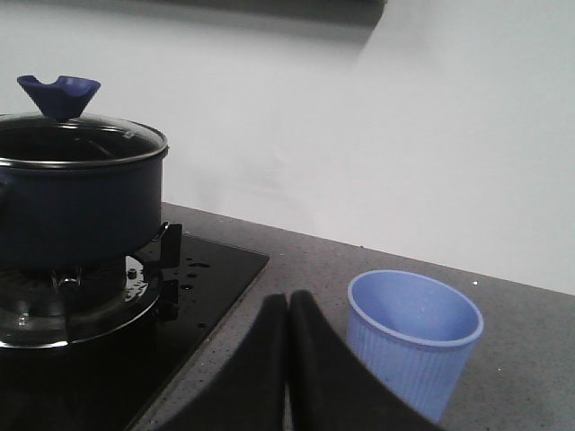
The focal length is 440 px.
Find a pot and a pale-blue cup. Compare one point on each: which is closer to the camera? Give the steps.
Pot: pixel (76, 202), depth ~ 31.8 cm
Pale-blue cup: pixel (412, 341), depth ~ 23.9 cm
Compare the depths: 23.9 < 31.8
Answer: pale-blue cup
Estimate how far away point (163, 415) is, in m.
0.31
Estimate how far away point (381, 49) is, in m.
0.54
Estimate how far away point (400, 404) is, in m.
0.06
